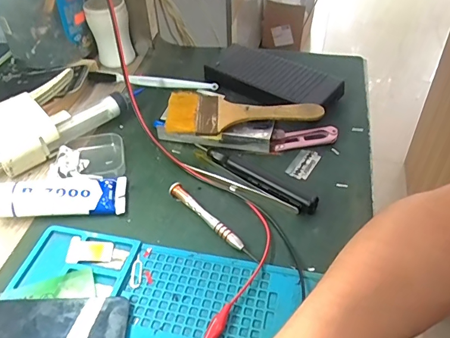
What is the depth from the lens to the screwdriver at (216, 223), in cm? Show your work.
Edge pixels: (171, 184), (257, 263)
Real span across the line of sight ≈ 10.3 cm
Span in pixels = √((257 - 171)² + (263 - 184)²) = 117 px
Focal length ≈ 410 px
Distance = focal length × real span / span in pixels = 410 × 10.3 / 117 = 36.1 cm
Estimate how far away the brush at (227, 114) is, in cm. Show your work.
Edge pixels: (168, 104), (323, 116)
Real span across the line of sight ≈ 16.6 cm
Span in pixels = √((323 - 168)² + (116 - 104)²) = 155 px
Distance = focal length × real span / span in pixels = 410 × 16.6 / 155 = 43.9 cm
